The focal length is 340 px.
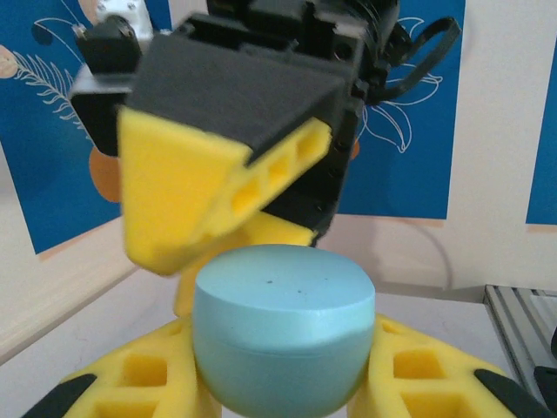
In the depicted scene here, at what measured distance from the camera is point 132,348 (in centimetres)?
6.9

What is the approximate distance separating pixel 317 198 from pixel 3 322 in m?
0.618

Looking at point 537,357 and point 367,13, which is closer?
point 367,13

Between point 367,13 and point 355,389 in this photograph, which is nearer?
point 355,389

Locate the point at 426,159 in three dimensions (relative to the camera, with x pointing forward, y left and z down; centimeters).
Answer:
(60.0, -26.0, -8.3)

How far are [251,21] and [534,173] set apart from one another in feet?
2.018

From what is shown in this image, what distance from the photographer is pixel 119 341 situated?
54.5 cm

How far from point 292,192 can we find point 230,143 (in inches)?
3.25

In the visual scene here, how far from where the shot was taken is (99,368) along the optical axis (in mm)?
63

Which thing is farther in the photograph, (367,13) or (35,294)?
(35,294)

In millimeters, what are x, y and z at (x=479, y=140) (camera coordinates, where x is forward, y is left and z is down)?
(565, -332, -111)

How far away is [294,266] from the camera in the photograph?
79 millimetres

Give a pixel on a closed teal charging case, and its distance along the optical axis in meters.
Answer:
(283,322), 0.058 meters

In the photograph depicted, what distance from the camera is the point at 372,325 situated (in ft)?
0.226

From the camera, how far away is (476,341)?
1.617 feet

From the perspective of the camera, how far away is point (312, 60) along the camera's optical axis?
10.0 centimetres

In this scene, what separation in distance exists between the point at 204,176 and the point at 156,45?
46 mm

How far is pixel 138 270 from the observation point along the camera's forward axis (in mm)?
778
